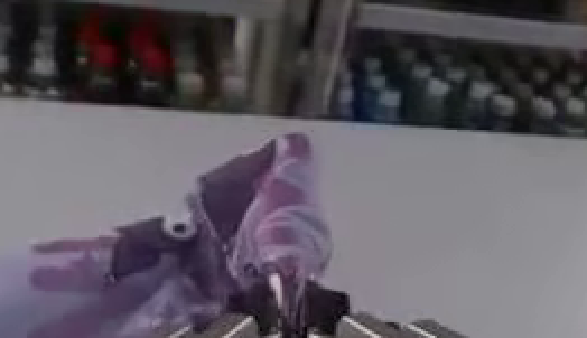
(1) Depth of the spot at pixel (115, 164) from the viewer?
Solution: 19.6 in or so.
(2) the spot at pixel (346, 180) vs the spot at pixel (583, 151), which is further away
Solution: The spot at pixel (583, 151) sits farther back.
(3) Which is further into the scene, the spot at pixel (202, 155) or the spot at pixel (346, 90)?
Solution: The spot at pixel (346, 90) is farther.
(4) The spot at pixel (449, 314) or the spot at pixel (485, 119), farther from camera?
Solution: That's the spot at pixel (485, 119).
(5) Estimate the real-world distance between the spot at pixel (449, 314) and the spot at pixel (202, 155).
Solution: Best guess: 8.0 in.
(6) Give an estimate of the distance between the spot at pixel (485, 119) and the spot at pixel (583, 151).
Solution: My estimate is 25.6 in.
